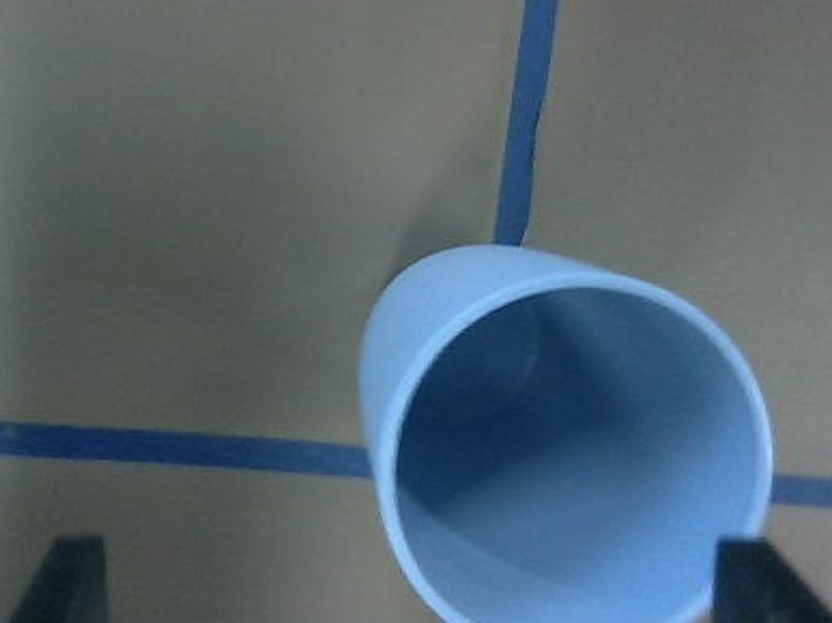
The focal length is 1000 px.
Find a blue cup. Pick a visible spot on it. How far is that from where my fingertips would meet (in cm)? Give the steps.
Where the fingertips would meet: at (401, 563), depth: about 16.0 cm
Blue cup: at (568, 432), depth: about 28.5 cm
Forward = object depth - fingertip depth = 28.5 - 16.0 = 12.5 cm
Right of the fingertips: about 5.7 cm
Down from the fingertips: about 0.8 cm
Total distance = sqrt(forward^2 + right^2 + down^2) = sqrt(12.5^2 + 5.7^2 + 0.8^2) = 13.8 cm
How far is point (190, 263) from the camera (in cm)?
28.8
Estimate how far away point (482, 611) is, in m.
0.205
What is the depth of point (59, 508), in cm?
29.4
